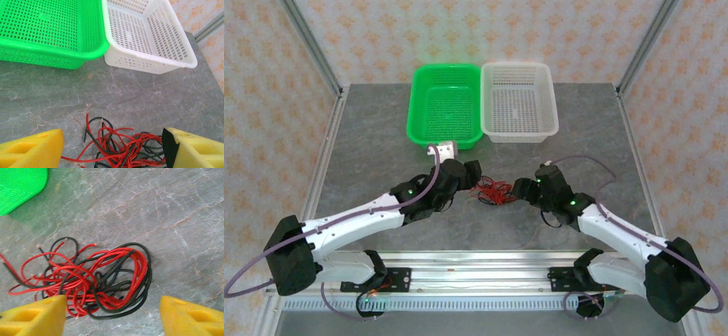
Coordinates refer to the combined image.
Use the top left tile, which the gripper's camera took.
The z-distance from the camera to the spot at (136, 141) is 25.6 centimetres.
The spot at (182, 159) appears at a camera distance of 6.8 centimetres.
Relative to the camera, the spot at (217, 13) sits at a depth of 62.1 centimetres.
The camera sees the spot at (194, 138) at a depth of 7.3 centimetres.
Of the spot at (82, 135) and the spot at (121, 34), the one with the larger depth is the spot at (121, 34).
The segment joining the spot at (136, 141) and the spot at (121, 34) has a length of 33.1 centimetres.
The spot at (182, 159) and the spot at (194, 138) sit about 1.4 centimetres from each other.
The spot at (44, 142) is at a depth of 7.2 centimetres.
